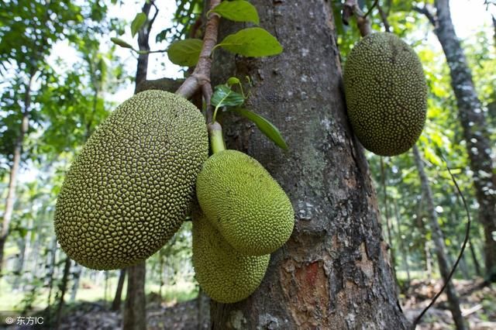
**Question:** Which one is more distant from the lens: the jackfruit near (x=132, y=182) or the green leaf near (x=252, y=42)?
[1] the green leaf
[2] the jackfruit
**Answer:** [1] the green leaf

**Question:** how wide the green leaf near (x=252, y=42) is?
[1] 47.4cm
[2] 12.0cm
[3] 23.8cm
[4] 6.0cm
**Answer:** [4] 6.0cm

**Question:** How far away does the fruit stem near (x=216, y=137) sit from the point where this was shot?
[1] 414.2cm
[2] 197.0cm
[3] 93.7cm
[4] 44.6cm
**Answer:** [3] 93.7cm

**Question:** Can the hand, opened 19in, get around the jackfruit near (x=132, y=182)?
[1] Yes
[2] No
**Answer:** [1] Yes

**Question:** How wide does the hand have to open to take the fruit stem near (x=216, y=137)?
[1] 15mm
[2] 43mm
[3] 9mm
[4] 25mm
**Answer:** [4] 25mm

